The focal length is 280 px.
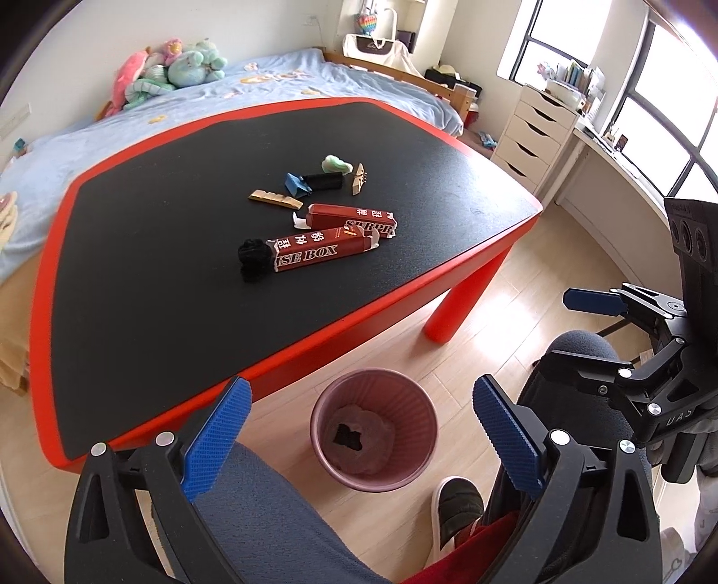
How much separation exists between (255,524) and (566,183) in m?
2.169

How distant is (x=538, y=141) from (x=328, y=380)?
4.926ft

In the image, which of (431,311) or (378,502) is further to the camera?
(431,311)

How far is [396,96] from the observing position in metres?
0.827

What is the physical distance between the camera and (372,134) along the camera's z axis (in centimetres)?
39.5

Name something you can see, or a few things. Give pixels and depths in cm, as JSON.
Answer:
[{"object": "black wad", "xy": [255, 258], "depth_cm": 19.5}, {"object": "pink bin", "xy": [406, 479], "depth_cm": 35.8}]

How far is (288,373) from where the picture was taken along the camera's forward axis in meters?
0.187

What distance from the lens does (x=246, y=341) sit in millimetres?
173

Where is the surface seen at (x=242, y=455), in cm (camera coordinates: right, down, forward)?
(-9.0, 11.4, 17.1)

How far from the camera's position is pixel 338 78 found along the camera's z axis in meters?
0.939

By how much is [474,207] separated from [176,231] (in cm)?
33.9

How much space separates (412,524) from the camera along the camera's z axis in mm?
470

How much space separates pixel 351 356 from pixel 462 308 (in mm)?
295

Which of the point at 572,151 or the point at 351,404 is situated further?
the point at 572,151

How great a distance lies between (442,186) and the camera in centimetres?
33.1

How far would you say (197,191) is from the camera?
25.3cm

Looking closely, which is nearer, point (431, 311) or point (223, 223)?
point (223, 223)

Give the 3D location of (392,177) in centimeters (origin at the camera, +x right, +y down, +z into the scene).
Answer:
(3.7, -15.9, 32.1)
